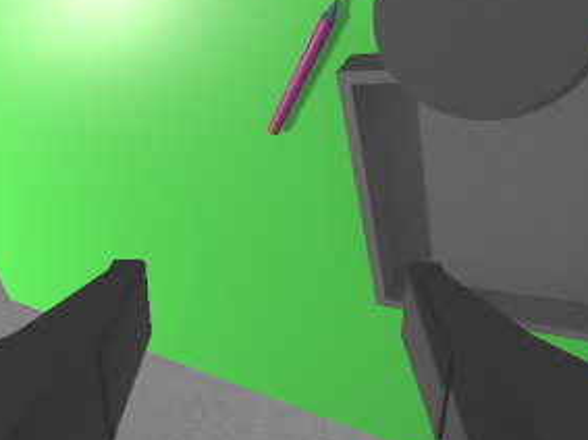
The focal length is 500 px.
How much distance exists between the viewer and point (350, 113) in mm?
289

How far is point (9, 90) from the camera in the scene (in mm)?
447

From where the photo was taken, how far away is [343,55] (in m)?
0.296

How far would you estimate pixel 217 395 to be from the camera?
8.874 ft

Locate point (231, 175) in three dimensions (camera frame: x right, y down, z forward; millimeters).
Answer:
(-51, -38, 400)

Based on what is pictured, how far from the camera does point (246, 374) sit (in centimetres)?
58.9

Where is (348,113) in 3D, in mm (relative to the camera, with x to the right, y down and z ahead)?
(31, -64, 289)

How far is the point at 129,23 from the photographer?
0.344 m

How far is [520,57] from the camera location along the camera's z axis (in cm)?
15.6

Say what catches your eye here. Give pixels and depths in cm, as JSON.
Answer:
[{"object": "tray", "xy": [549, 189], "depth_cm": 29.8}, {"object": "pen", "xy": [304, 67], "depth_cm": 30.2}]

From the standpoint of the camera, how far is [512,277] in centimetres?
35.0
